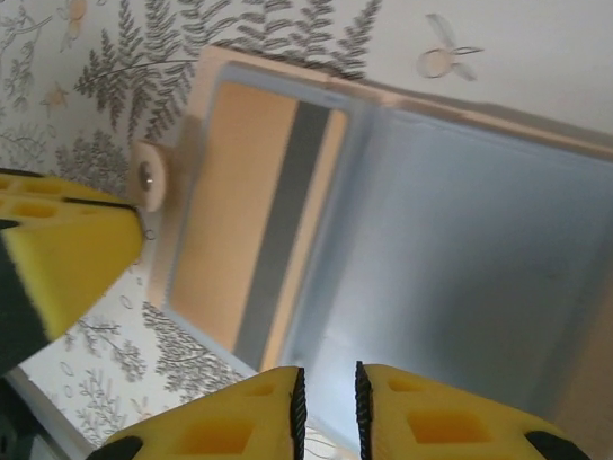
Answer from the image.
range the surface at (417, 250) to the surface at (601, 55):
6.3cm
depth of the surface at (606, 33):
9.6cm
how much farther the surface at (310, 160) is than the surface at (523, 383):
2.7cm
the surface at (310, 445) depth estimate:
14.7cm
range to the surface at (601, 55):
9.6cm
